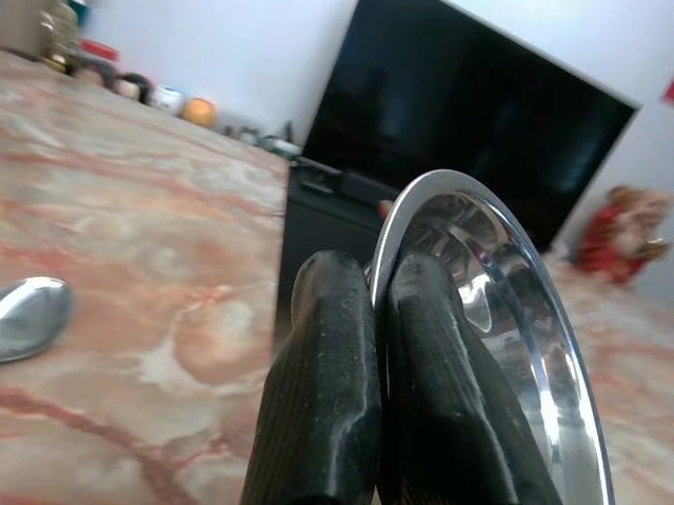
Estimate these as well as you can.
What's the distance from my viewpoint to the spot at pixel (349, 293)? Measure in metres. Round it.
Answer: About 0.08 m
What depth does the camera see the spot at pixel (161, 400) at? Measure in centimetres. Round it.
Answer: About 24 cm
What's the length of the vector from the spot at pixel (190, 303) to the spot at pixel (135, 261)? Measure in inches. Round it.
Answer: About 3 in
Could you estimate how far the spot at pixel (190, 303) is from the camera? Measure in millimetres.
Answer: About 329 mm
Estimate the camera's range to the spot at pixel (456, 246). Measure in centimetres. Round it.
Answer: About 17 cm
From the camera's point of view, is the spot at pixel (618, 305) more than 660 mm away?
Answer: Yes
